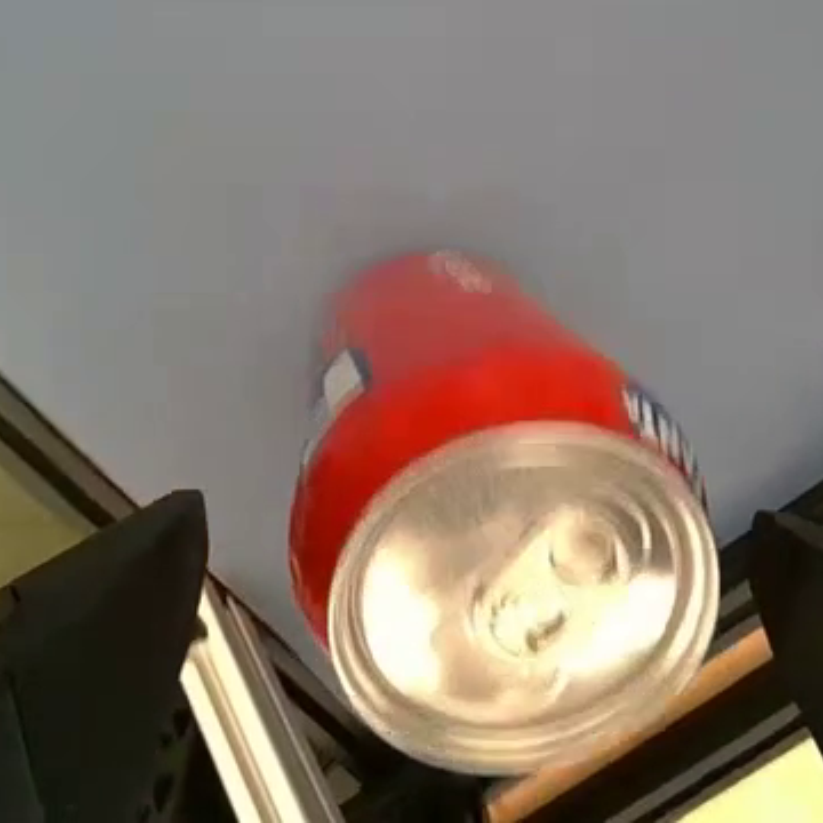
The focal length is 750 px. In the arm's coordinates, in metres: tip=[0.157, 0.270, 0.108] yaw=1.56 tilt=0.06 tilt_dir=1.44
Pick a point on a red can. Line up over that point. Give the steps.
Red can: at (492, 538)
Going straight down, the gripper lands at: (491, 541)
Error right in the picture ≈ -0.001 m
Error up in the picture ≈ 0.005 m
Picture right, in the arm's axes = (cos(yaw), sin(yaw)) = (cos(1.56), sin(1.56)) = (0.011, 1.000)
Picture up, in the arm's axes = (-sin(yaw), cos(yaw)) = (-1.000, 0.011)
Move = error right * picture right + error up * picture up = -0.001 * (0.011, 1.000) + 0.005 * (-1.000, 0.011) = (-0.005, -0.001) m
Target = tip + move = (0.157, 0.270) + (-0.005, -0.001) = (0.152, 0.269) m
Length of the move = sqrt((-0.005)^2 + (-0.001)^2) = 0.005 m
Already lined up (within 0.02 m)? 0.005 < 0.02, so yes
